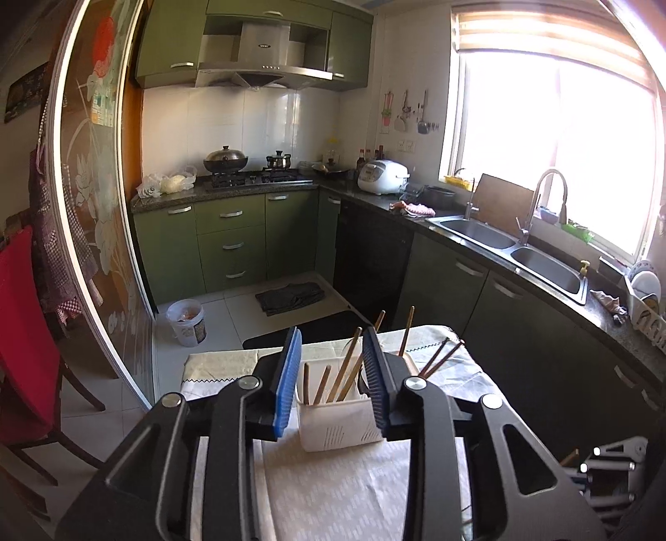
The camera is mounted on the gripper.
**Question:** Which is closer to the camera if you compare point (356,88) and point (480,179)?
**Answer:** point (480,179)

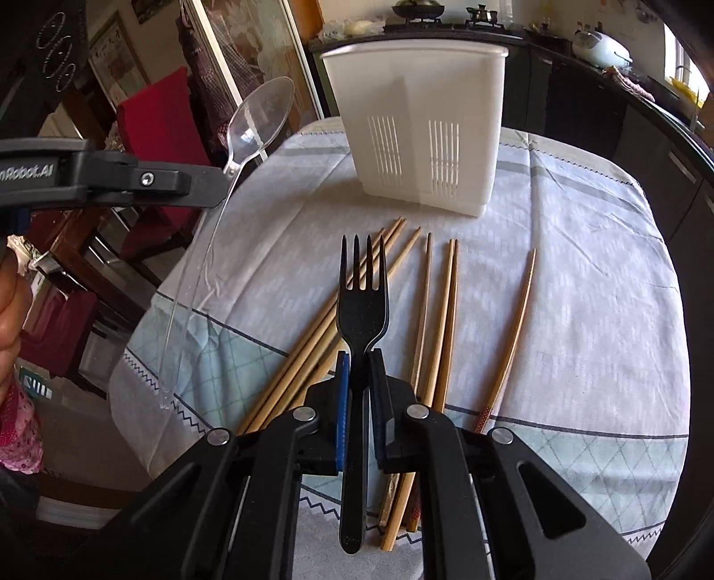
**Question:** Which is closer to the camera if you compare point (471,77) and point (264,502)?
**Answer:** point (264,502)

